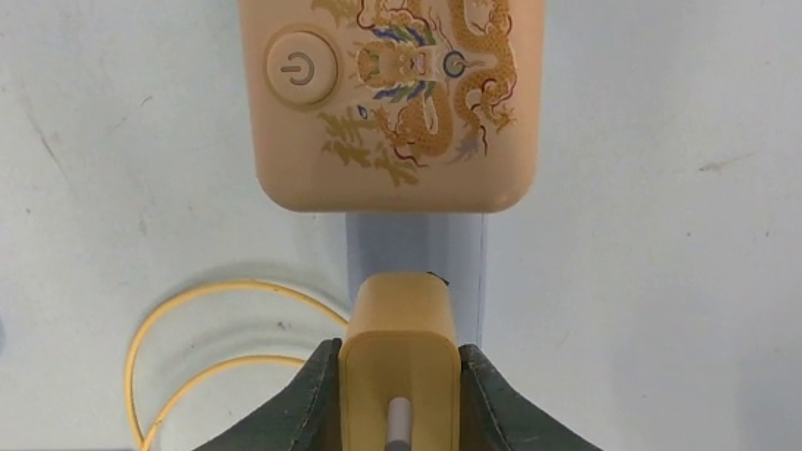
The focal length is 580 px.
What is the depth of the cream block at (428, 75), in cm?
10.9
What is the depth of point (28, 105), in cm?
20.6
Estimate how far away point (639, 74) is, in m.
0.177
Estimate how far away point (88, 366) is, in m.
0.246
